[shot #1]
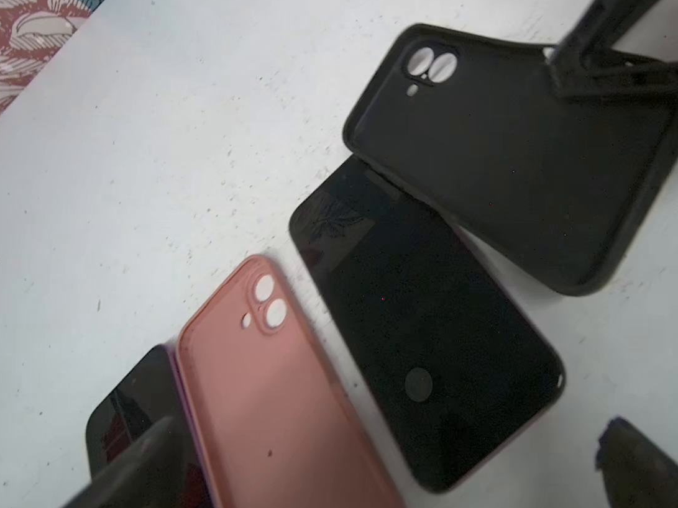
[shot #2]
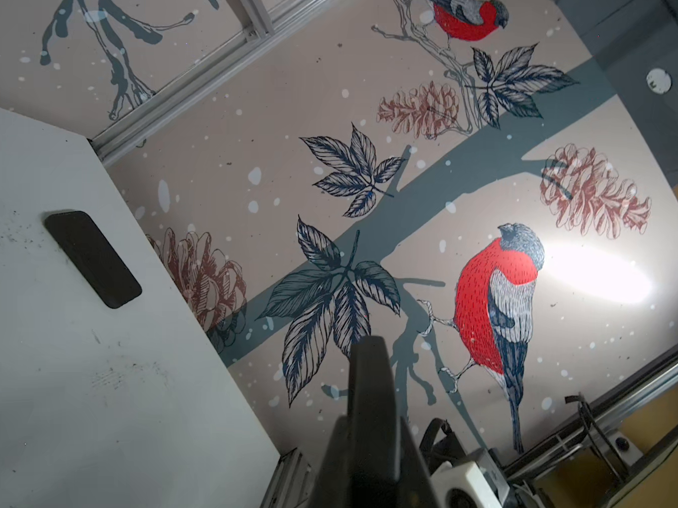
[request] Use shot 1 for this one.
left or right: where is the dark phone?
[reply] Right
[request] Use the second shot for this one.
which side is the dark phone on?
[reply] Left
